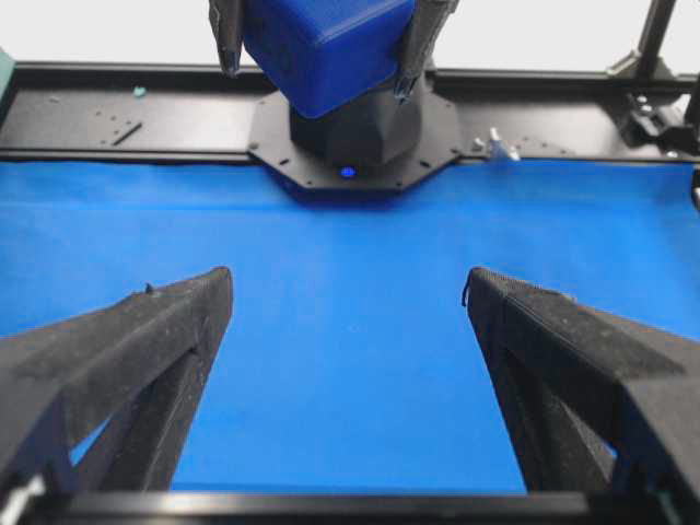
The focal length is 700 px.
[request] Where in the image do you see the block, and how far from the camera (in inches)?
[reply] 323,49, 12.8 in
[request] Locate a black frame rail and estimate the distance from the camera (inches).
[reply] 132,109, 28.8 in
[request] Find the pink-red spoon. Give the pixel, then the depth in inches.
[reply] Not in this picture
